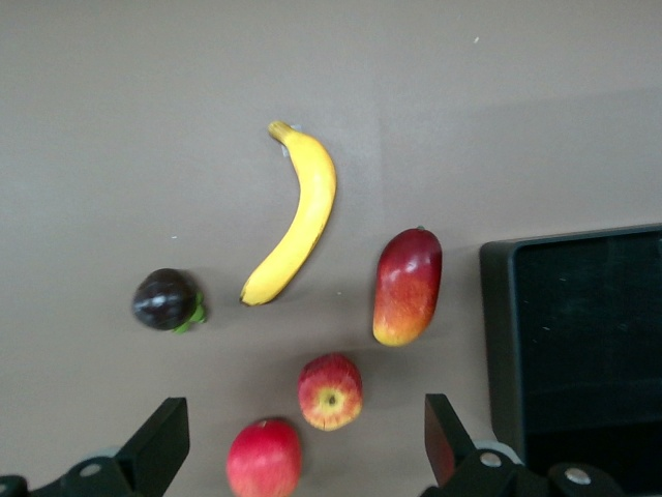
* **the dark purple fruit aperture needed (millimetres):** 69
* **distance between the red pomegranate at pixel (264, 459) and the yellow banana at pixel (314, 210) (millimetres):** 250
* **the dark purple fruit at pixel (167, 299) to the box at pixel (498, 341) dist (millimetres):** 326
